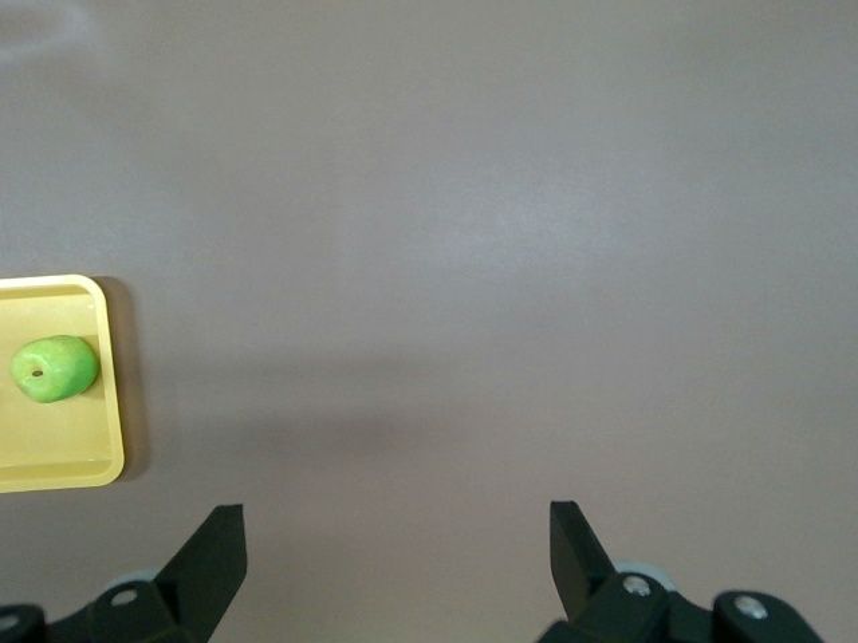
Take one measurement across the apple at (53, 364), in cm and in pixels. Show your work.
Physical span: about 7.3 cm
Edge pixels: (45, 338), (64, 398)
Apparent span = sqrt((64 - 45)^2 + (398 - 338)^2) = 63 px
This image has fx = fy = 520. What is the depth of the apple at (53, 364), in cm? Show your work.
Depth = focal length * physical span / apparent span = 520 * 7.3 / 63 = 60.3 cm
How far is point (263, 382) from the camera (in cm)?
65.7
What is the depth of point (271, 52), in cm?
62.1
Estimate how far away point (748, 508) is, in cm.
65.9
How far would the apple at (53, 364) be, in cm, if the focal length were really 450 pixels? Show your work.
Depth = focal length * physical span / apparent span = 450 * 7.3 / 63 = 52.1 cm
